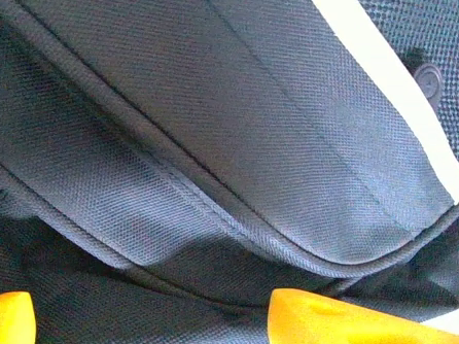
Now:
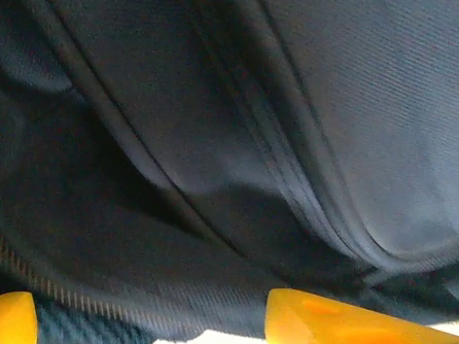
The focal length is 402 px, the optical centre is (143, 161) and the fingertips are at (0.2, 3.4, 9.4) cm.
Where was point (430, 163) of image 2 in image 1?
[359, 175]
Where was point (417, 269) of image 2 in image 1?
[380, 270]
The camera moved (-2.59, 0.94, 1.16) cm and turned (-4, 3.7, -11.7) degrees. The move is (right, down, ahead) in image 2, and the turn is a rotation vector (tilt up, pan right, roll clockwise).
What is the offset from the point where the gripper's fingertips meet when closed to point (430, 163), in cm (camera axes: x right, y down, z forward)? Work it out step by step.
In image 1: (359, 175)
Lens distortion: small
Without the rotation = (359, 175) rotated by (4, -3.7, 11.7) degrees = (322, 187)
Shift in x = 322 - 430 = -108 px
Pixels from centre = 322 - 143 = 179 px
Depth = (focal length * move right - pixels from centre * move ahead) / shift = (402 * (-2.59) - 179 * 1.16) / (-108) = (-1041.18 - 207.64) / (-108) = -1248.82 / (-108) = 11.6 cm
Right of the camera = (x - centre x) * depth / focal length = (430 - 143) * 11.6 / 402 = 8.3 cm
Down from the camera = (y - centre y) * depth / focal length = (163 - 161) * 11.6 / 402 = 0.1 cm
Offset = (right, down, depth) - fingertips = (8.3, 0.1, 11.6) - (0.2, 3.4, 9.4) = (8.1, -3.3, 2.2) cm
Would closing now pinch that exact spot? no
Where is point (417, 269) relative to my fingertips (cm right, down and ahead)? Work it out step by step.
In image 1: (380, 270)
Lens distortion: small
Without the rotation = (380, 270) rotated by (4, -3.7, 11.7) degrees = (320, 278)
Shift in x = 320 - 417 = -97 px
Pixels from centre = 320 - 143 = 177 px
Depth = (focal length * move right - pixels from centre * move ahead) / shift = (402 * (-2.59) - 177 * 1.16) / (-97) = (-1041.18 - 205.32) / (-97) = -1246.5 / (-97) = 12.9 cm
Right of the camera = (x - centre x) * depth / focal length = (417 - 143) * 12.9 / 402 = 8.8 cm
Down from the camera = (y - centre y) * depth / focal length = (269 - 161) * 12.9 / 402 = 3.5 cm
Offset = (right, down, depth) - fingertips = (8.8, 3.5, 12.9) - (0.2, 3.4, 9.4) = (8.6, 0.1, 3.5) cm
Would closing now pinch that exact spot? no
